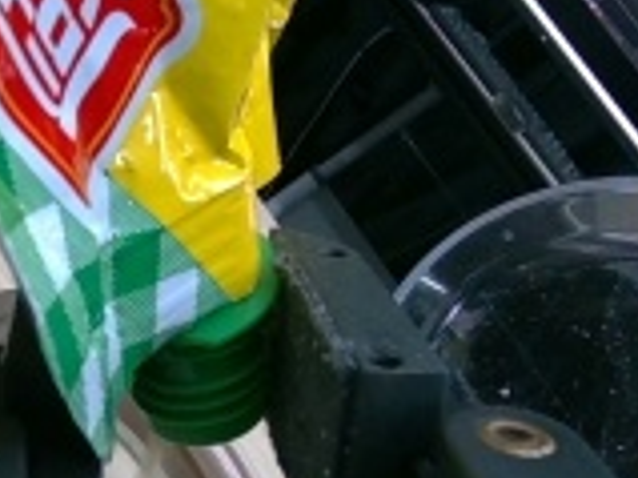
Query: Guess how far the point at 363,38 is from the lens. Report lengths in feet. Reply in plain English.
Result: That's 6.6 feet.
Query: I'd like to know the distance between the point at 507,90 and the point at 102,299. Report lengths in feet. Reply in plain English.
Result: roughly 5.5 feet
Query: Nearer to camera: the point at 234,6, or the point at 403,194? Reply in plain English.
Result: The point at 234,6 is nearer the lens.
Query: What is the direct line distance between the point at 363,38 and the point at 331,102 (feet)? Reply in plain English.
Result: It comes to 0.5 feet.
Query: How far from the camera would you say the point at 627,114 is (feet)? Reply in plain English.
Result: Close to 5.9 feet.
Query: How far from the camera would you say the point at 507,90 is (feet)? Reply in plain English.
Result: Roughly 5.6 feet from the viewpoint.
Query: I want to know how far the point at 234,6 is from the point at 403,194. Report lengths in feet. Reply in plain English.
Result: Around 7.0 feet.
